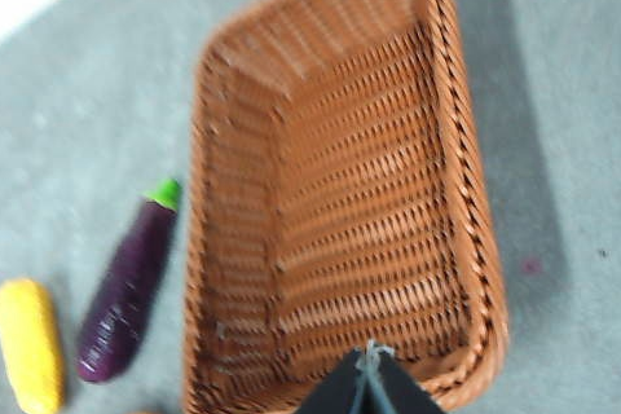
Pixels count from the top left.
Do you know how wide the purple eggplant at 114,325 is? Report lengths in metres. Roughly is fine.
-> 0.04 m.
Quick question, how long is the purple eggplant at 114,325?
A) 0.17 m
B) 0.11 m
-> A
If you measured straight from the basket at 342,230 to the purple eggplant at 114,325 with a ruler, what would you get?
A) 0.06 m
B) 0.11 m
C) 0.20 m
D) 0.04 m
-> C
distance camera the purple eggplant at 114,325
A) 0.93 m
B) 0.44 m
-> B
